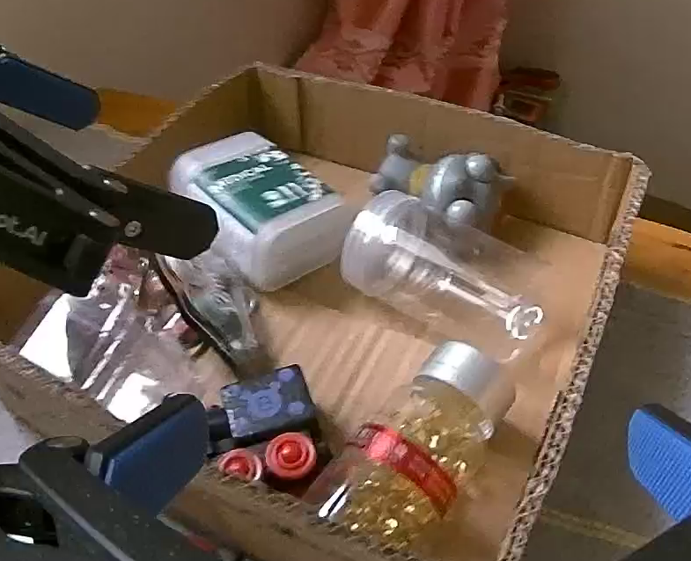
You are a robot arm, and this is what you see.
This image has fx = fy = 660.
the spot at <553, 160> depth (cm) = 35
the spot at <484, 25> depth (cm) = 89
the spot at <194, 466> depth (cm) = 12
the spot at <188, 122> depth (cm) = 37
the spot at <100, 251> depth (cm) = 14
